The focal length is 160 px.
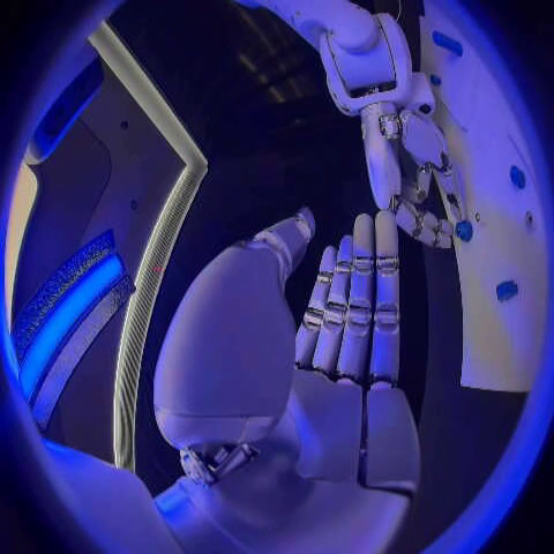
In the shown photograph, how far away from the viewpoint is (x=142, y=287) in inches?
43.09

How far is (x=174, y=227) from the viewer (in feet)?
4.343

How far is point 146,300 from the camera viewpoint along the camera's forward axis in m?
1.112

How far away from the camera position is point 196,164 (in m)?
1.456

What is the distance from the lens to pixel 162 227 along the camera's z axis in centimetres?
123.2

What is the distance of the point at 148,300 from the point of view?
112.8 cm

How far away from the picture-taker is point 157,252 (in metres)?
1.204

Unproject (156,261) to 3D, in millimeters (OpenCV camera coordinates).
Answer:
(-1160, -126, 1196)

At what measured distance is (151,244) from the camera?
116.5 centimetres

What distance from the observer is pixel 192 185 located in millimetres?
1434
